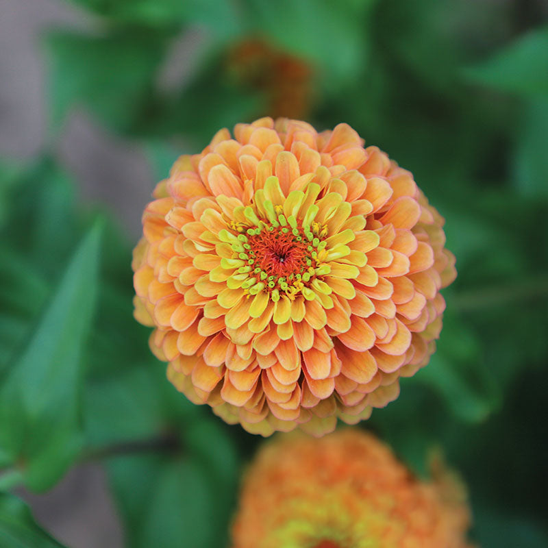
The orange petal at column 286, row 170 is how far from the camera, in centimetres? ~19.4 centimetres.
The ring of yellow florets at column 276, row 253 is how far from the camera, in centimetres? ~19.7 centimetres.
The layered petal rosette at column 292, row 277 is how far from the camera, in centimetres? ~19.6 centimetres.
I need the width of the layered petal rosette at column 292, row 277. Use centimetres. ~7.1 centimetres.
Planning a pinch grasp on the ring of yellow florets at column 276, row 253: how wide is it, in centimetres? ~2.5 centimetres.
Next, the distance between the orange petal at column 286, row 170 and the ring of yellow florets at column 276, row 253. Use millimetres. ~19 millimetres.
